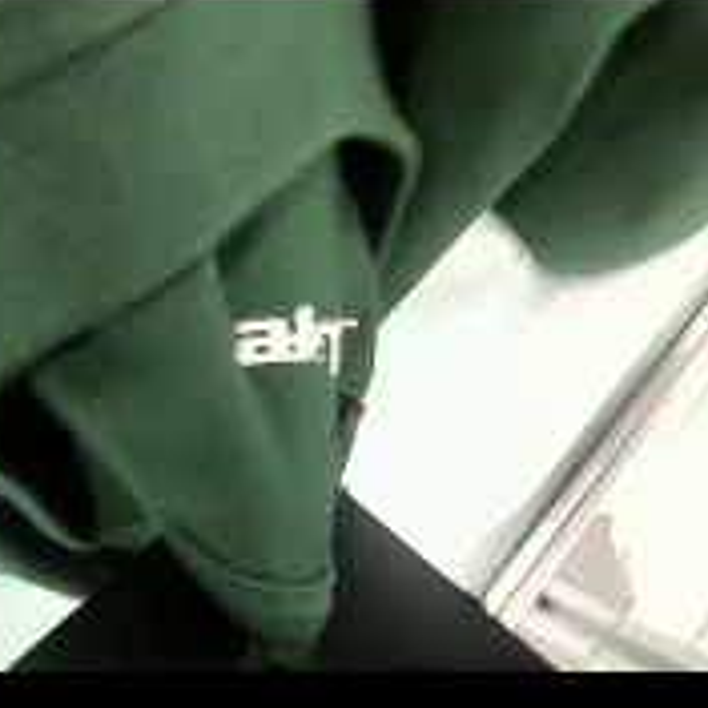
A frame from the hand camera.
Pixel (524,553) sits 12.7 inches from the camera.
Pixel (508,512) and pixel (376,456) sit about 2.6 inches from each other.
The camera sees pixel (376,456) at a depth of 10.8 inches.
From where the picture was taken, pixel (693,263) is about 14.0 inches away.
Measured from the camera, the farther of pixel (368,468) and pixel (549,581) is pixel (549,581).
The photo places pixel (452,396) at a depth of 11.4 inches.
